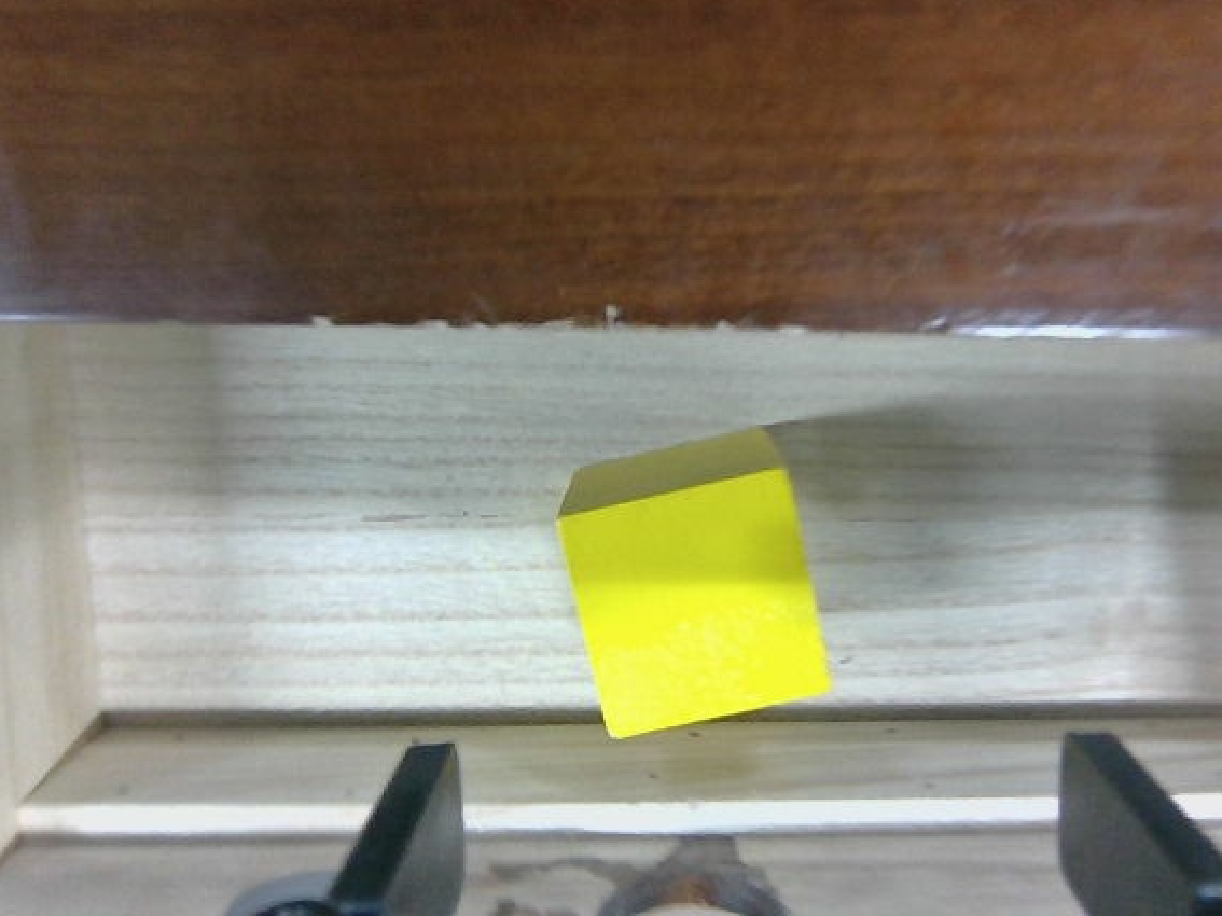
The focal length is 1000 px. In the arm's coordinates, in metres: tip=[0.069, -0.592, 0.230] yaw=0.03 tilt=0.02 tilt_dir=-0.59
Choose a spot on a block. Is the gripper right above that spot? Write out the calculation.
Block: at (682, 544)
Going straight down, the gripper lands at: (728, 635)
Gap right in the image: about -0.010 m
Gap up in the image: about 0.020 m
Image right, in the arm's axes = (cos(yaw), sin(yaw)) = (cos(0.03), sin(0.03)) = (1.000, 0.030)
Image up, in the arm's axes = (-sin(yaw), cos(yaw)) = (-0.030, 1.000)
Move = gap right * image right + gap up * image up = -0.010 * (1.000, 0.030) + 0.020 * (-0.030, 1.000) = (-0.011, 0.020) m
New position = tip + move = (0.069, -0.592) + (-0.011, 0.020) = (0.058, -0.572) m
Length of the move = sqrt((-0.011)^2 + 0.020^2) = 0.023 m
Lined up (within 0.02 m)? 0.023 >= 0.02, so no
